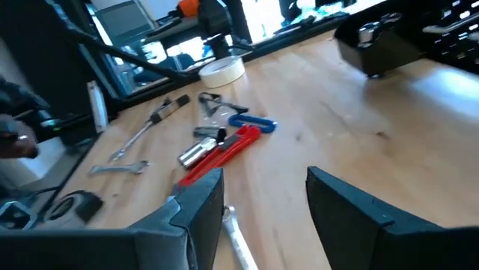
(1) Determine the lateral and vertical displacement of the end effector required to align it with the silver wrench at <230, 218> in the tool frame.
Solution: left by 26 millimeters / down by 119 millimeters
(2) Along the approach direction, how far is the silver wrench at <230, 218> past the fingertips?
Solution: 118 millimeters
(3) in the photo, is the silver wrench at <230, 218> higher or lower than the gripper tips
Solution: lower
